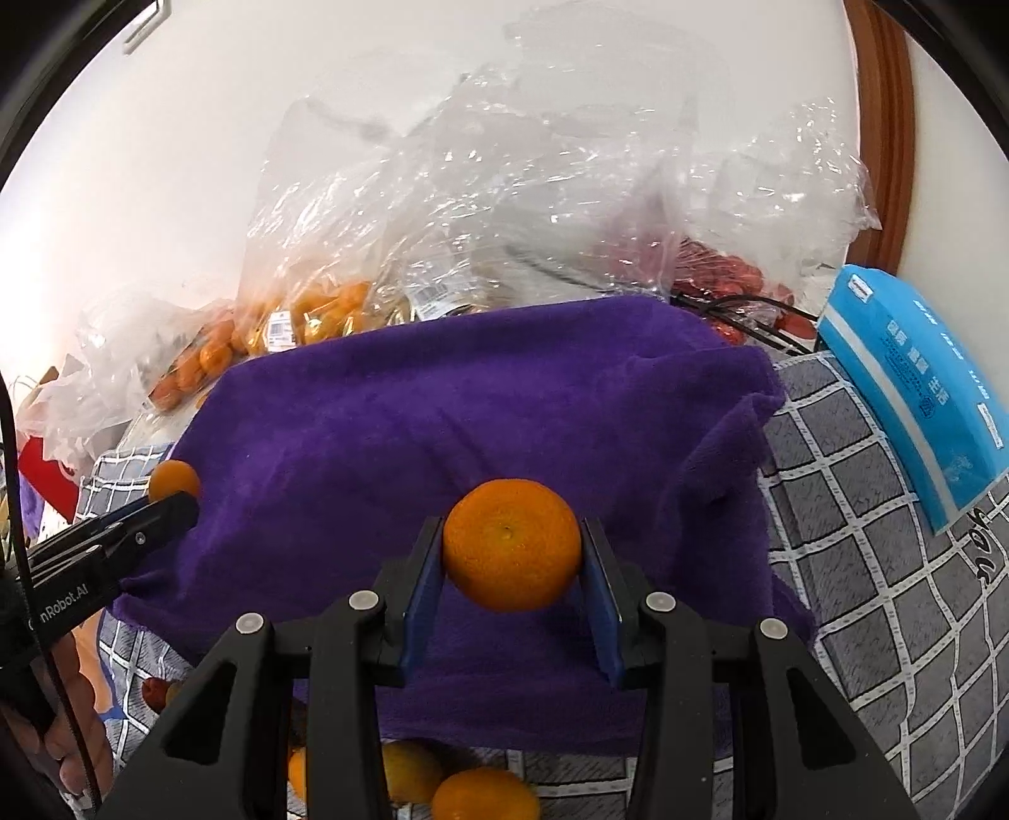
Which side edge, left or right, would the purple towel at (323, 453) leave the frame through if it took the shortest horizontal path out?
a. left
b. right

a. left

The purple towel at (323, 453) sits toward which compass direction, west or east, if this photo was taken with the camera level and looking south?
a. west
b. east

b. east

